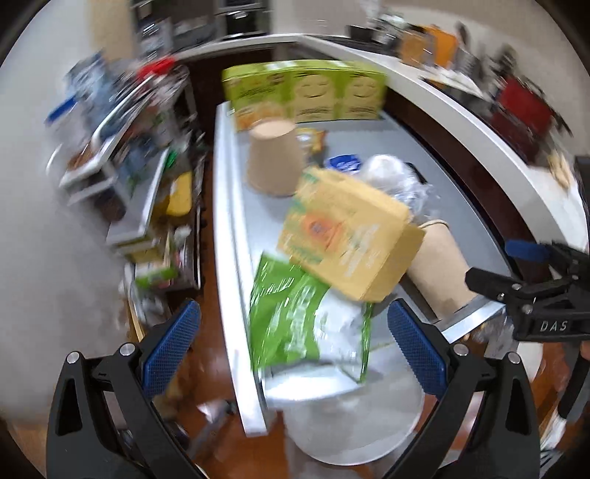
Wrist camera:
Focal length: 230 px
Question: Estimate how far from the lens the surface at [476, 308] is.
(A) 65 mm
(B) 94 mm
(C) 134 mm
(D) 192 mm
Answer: D

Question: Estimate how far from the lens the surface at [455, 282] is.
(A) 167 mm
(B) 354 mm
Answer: A

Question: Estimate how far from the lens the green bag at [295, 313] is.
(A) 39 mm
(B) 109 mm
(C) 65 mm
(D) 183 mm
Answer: D

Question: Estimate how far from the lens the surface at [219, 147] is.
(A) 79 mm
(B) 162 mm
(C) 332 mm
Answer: C

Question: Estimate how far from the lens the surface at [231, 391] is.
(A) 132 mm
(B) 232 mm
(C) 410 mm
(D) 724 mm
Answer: D

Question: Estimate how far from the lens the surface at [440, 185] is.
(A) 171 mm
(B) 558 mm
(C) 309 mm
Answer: C

